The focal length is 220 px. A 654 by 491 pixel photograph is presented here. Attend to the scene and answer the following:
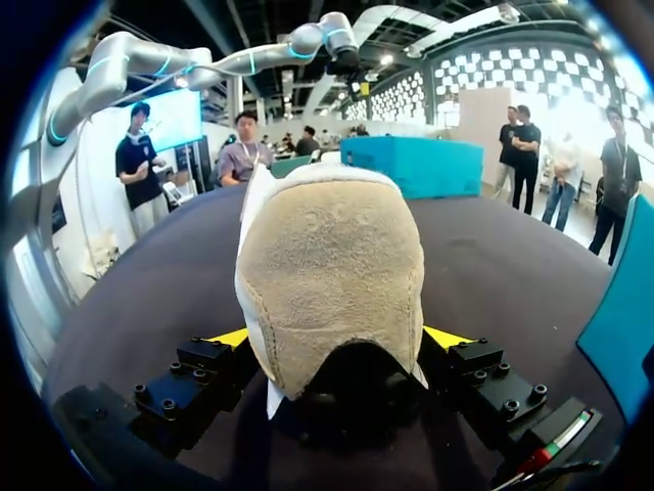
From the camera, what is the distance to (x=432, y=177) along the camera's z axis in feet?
1.422

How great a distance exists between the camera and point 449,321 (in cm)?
15.0

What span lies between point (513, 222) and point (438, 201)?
176 mm

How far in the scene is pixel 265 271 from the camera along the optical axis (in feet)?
0.205

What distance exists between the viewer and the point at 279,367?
62mm

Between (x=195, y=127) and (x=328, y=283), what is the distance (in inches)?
97.83

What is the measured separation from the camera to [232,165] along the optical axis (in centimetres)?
147.5

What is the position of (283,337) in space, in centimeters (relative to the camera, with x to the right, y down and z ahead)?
(-1.8, 2.7, 6.2)

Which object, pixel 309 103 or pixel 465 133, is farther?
pixel 309 103

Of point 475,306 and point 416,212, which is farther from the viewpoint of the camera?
point 416,212

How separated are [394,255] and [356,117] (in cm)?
743.9

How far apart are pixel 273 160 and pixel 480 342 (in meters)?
2.047

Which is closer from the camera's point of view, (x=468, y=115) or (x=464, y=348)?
(x=464, y=348)

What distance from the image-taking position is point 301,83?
5.662 metres

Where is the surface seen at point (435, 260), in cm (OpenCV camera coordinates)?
(10.9, 1.0, 23.0)

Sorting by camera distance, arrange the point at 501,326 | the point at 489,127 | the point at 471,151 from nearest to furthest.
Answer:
the point at 501,326
the point at 471,151
the point at 489,127

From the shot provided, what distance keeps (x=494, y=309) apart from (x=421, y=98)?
22.390 feet

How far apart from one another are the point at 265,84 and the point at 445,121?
588.4 cm

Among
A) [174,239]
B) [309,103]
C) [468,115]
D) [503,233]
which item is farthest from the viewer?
[309,103]

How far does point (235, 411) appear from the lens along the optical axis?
92mm

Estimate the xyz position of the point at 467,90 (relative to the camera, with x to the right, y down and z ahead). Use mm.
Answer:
(3206, -4079, 3589)

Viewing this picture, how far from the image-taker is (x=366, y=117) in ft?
19.706

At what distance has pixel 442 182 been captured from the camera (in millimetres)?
448
